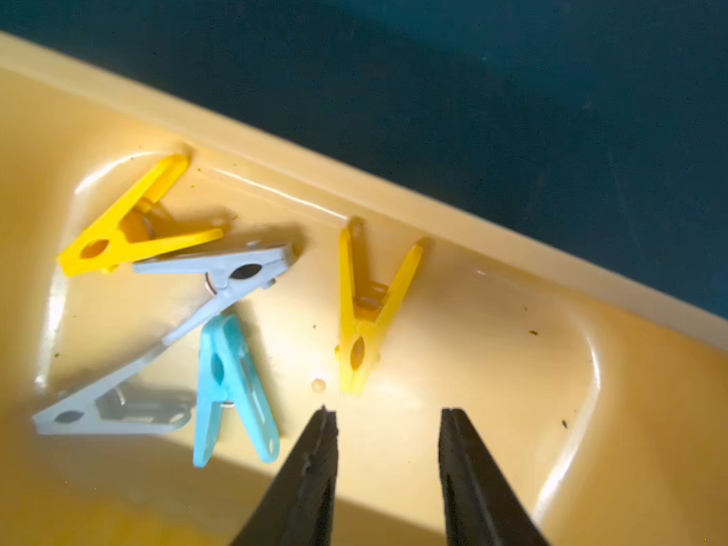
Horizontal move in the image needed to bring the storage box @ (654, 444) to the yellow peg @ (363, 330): left.
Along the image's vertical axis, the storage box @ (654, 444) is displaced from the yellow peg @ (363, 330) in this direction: down.
